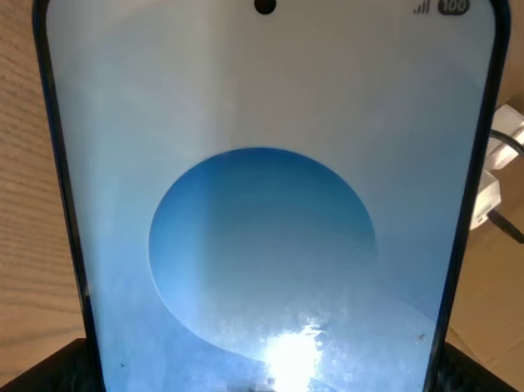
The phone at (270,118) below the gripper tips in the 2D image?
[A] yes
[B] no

[B] no

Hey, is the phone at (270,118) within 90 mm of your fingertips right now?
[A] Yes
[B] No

[A] Yes

